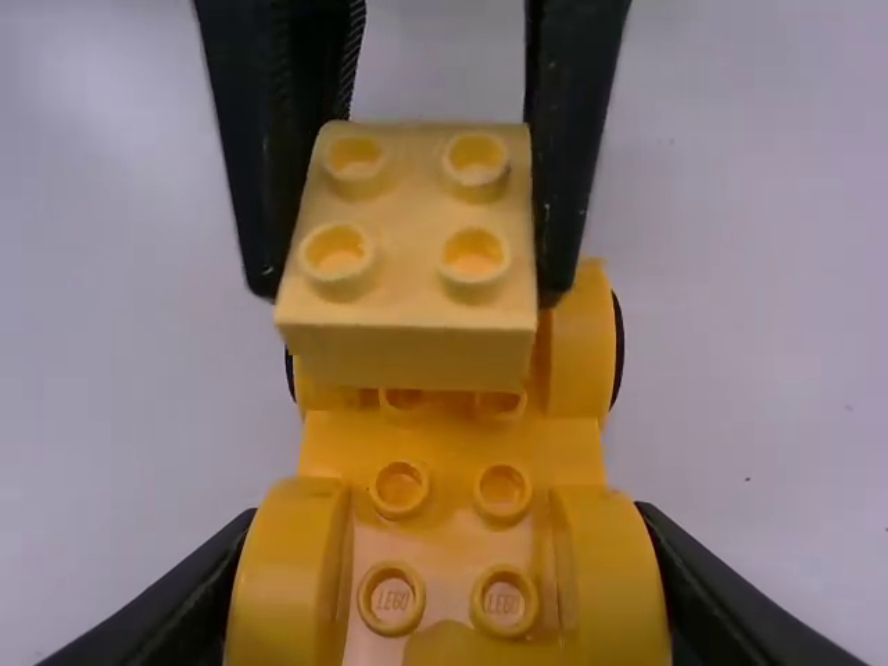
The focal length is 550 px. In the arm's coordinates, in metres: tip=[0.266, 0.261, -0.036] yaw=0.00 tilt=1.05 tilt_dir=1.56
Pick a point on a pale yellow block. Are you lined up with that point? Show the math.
Pale yellow block: at (408, 285)
Where the gripper would land if lowered vertically: (449, 539)
Gap right in the image ~ -0.006 m
Gap up in the image ~ 0.020 m
Image right, in the arm's axes = (cos(yaw), sin(yaw)) = (cos(0.00), sin(0.00)) = (1.000, 0.000)
Image up, in the arm's axes = (-sin(yaw), cos(yaw)) = (0.000, 1.000)
Move = gap right * image right + gap up * image up = -0.006 * (1.000, 0.000) + 0.020 * (0.000, 1.000) = (-0.006, 0.020) m
Target = tip + move = (0.266, 0.261) + (-0.006, 0.020) = (0.260, 0.281) m
Length of the move = sqrt((-0.006)**2 + 0.020**2) = 0.021 m
Lined up (within 0.02 m)? 0.021 >= 0.02, so no
